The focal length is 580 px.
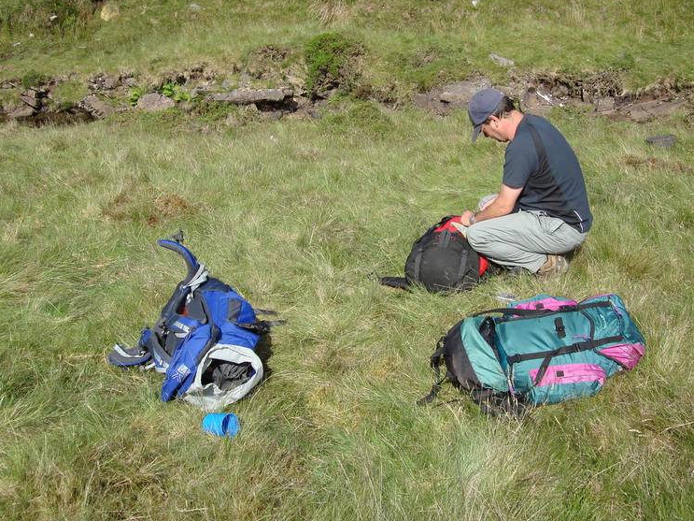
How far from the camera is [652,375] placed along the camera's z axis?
3.10 meters

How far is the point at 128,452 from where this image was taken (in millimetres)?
2754

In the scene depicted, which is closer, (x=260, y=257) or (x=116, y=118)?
(x=260, y=257)

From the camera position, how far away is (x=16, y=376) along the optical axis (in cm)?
335

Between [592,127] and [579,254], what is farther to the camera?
[592,127]

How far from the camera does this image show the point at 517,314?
3368mm

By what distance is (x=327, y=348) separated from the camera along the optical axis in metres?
3.68

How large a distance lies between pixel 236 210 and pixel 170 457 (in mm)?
3518

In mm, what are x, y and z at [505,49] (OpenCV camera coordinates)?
(3518, -4674, 12473)

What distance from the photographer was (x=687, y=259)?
14.2ft

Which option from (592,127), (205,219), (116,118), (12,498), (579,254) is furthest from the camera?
(116,118)

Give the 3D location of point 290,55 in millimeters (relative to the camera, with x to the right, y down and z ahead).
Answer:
(-1232, -4513, 12512)

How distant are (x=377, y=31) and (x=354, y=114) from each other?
13.1 feet

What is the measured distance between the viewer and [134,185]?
637 centimetres

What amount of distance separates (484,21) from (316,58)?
175 inches

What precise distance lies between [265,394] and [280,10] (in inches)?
526

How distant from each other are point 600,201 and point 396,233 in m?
2.26

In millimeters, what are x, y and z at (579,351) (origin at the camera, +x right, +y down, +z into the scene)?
(1254, 484, 3138)

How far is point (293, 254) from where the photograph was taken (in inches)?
193

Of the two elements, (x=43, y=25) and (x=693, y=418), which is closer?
(x=693, y=418)

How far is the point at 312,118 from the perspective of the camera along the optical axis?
11302mm

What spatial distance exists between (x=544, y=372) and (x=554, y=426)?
0.27 meters

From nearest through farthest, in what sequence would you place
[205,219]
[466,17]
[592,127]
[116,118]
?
[205,219] < [592,127] < [116,118] < [466,17]
